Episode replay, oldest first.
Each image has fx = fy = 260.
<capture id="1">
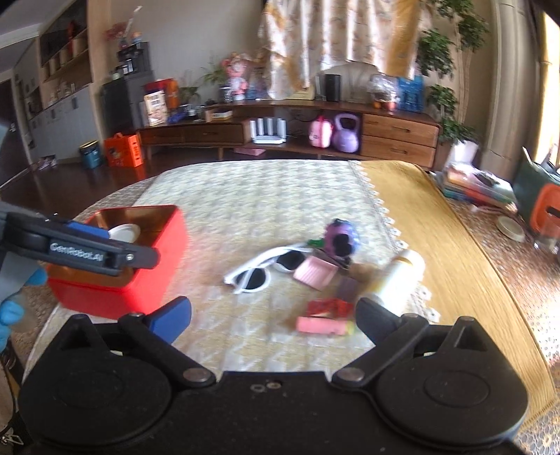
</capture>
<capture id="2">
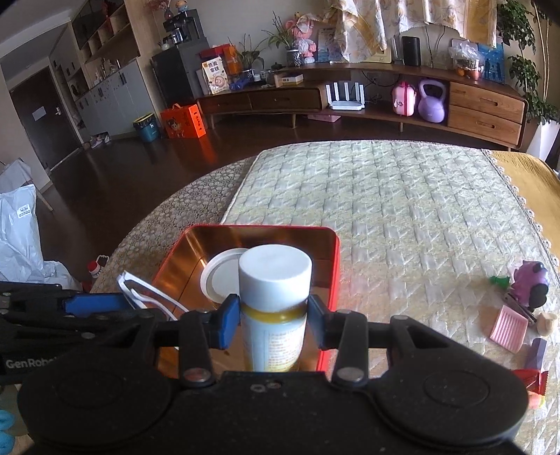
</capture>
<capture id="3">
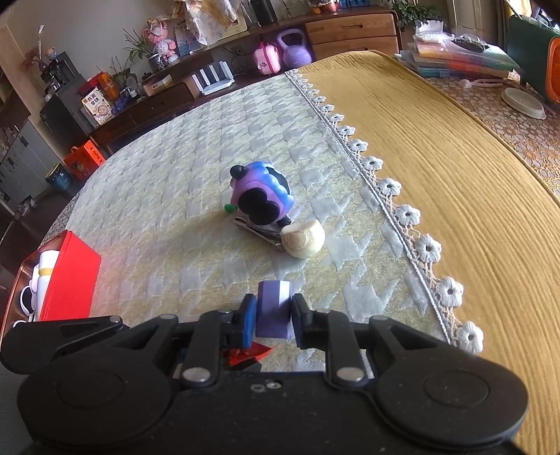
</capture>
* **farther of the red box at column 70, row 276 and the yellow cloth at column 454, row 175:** The red box
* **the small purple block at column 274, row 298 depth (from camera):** 13.4 cm
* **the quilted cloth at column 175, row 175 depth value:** 33.6 cm
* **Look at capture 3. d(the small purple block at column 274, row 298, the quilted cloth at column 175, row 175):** 27.1 cm
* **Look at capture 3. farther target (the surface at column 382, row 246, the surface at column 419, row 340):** The surface at column 382, row 246
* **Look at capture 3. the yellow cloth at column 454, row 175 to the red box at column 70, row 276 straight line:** 40.9 cm
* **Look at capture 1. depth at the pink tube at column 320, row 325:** 25.9 cm
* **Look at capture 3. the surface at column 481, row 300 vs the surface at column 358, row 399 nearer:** The surface at column 358, row 399
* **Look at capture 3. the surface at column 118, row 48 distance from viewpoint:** 139.1 cm
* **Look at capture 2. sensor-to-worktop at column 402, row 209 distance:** 34.0 cm
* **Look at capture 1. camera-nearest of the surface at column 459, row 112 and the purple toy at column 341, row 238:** The purple toy at column 341, row 238
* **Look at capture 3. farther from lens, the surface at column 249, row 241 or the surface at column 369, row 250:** The surface at column 249, row 241
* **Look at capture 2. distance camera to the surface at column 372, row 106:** 151.6 cm
